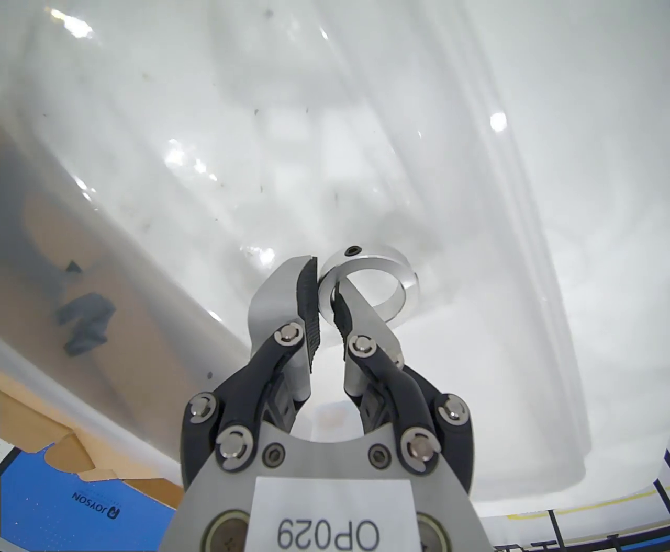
Question: How far off is point <430, 242> from whoever took this picture?
Answer: Approximately 5.4 in.

Question: If you measured from the camera, would point <562, 399> or point <388, 117> be closer?
Answer: Point <388, 117> is closest.

Question: Find the distance between point <562, 399> and point <398, 50>.
Answer: Roughly 10.4 in.

Question: Report the depth value at point <183, 169>.
Answer: It's 5.4 in away.

